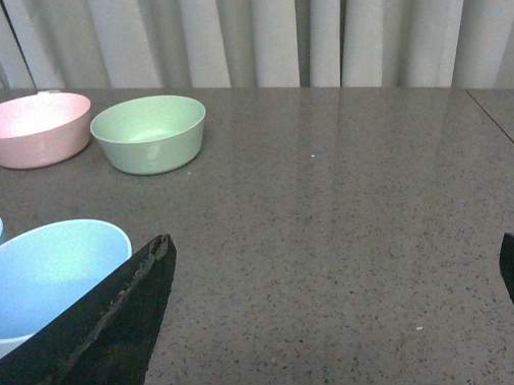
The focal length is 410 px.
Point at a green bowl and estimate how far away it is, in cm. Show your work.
Location: (145, 149)
Edge pixels: (93, 135), (201, 135)
Size in pixels = 201 - 93 = 108 px
Physical size ≈ 11.0 cm
Distance = focal length * physical size / size in pixels = 410 * 11.0 / 108 = 41.8 cm
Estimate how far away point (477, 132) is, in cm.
49.6
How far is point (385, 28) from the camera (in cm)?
60.4
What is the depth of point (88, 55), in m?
0.64
